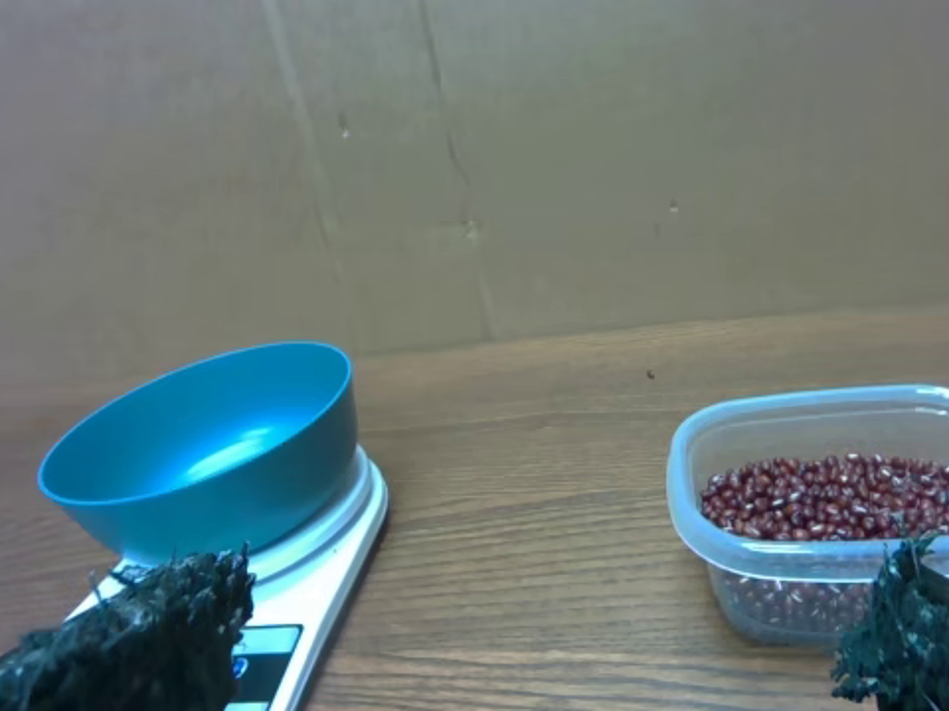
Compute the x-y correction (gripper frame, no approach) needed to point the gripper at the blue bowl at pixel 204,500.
Left by 172 mm; down by 119 mm

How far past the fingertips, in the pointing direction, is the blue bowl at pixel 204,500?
174 mm

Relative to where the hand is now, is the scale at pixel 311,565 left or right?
Left

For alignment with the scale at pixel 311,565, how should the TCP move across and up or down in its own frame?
Left by 139 mm; down by 182 mm

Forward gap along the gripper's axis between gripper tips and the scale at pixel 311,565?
198 mm

